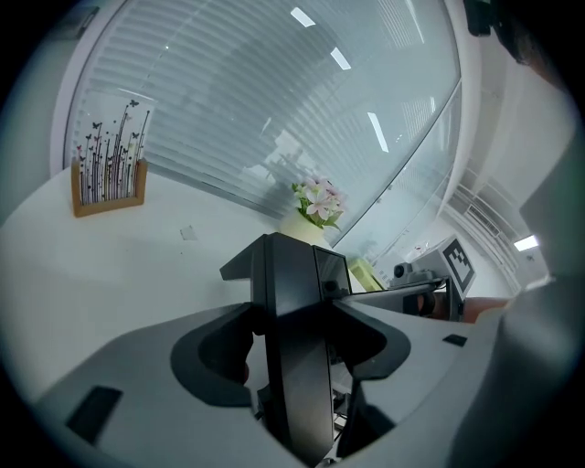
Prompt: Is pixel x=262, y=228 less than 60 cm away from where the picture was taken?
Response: yes

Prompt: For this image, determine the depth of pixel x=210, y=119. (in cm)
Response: The depth is 22 cm.

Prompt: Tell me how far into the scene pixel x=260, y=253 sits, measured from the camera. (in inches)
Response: 4 in, roughly.

